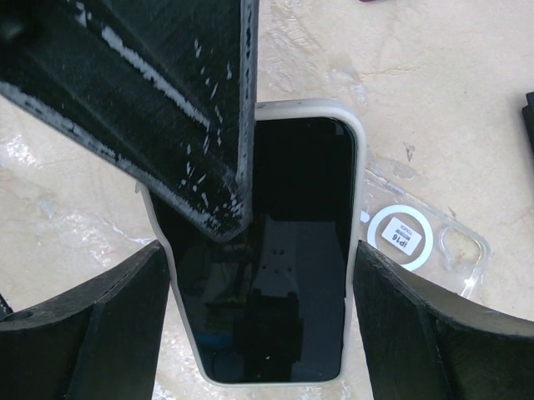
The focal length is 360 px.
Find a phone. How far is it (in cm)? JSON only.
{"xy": [262, 285], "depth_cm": 13.6}
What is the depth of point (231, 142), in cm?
9.4
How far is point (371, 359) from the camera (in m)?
0.102
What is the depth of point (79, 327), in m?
0.071
